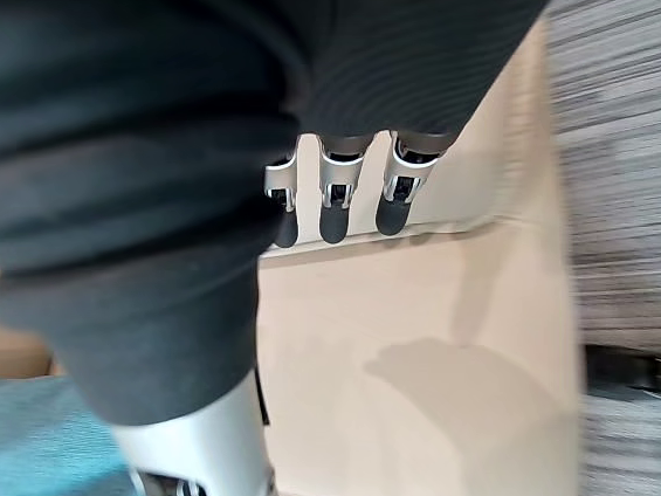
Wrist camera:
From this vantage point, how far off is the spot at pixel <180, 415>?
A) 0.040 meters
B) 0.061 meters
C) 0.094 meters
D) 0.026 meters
B
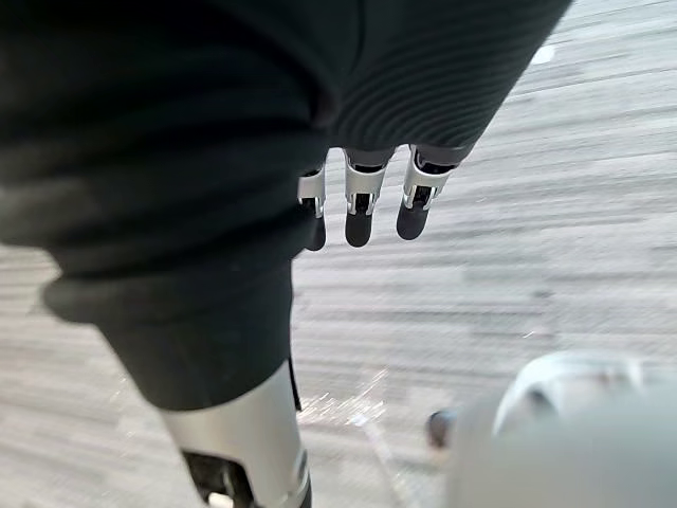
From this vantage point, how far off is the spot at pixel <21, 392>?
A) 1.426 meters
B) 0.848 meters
B
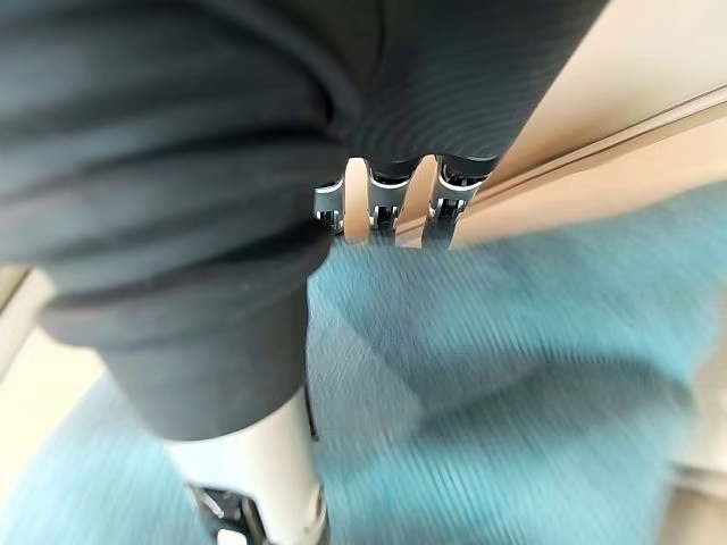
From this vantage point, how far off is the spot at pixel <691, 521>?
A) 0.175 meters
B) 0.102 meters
B
